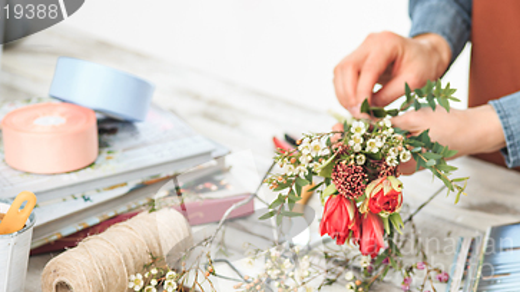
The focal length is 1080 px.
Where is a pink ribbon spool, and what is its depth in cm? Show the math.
Location: (50, 138)
Opposite edges: (5, 139), (98, 136)
Apparent span = √((98 - 5)² + (139 - 136)²) = 93 px
Physical span ≈ 10.8 cm
Distance from the camera = focal length · physical span / apparent span = 1080 · 10.8 / 93 = 125.4 cm
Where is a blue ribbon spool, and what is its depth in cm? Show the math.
Location: (102, 89)
Opposite edges: (53, 75), (149, 103)
Apparent span = √((149 - 53)² + (103 - 75)²) = 100 px
Physical span ≈ 12.5 cm
Distance from the camera = focal length · physical span / apparent span = 1080 · 12.5 / 100 = 135.0 cm
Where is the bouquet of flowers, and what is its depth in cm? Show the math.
Location: (364, 173)
Opposite edges: (278, 222), (456, 99)
Apparent span = √((456 - 278)² + (222 - 99)²) = 216 px
Physical span ≈ 21.8 cm
Distance from the camera = focal length · physical span / apparent span = 1080 · 21.8 / 216 = 109.0 cm
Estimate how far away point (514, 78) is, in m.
1.465
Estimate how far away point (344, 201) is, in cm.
107.5
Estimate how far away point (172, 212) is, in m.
1.170
